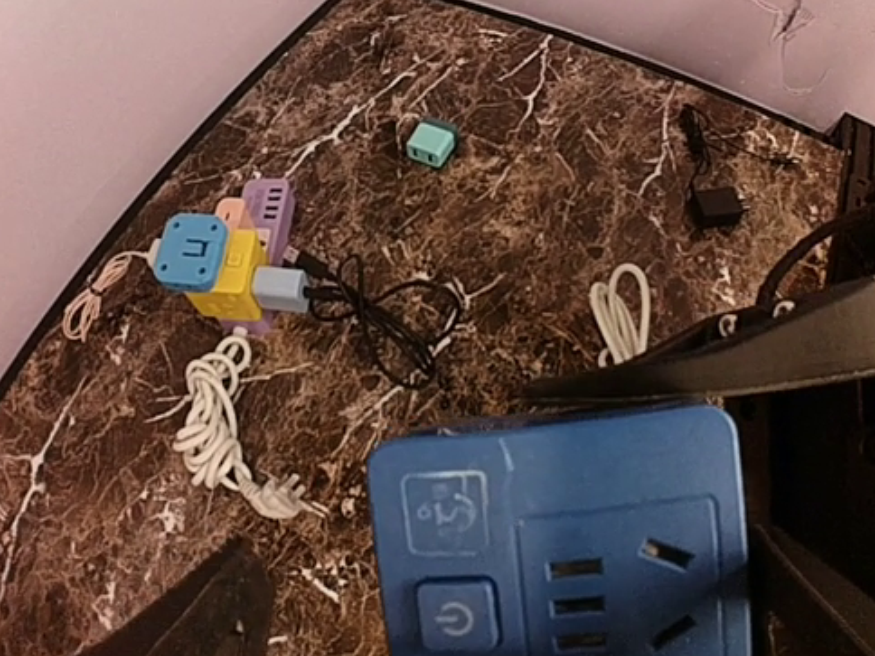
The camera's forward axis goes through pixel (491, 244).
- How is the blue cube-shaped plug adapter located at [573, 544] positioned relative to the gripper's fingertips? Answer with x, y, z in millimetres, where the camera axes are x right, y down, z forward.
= (10, -9, -6)
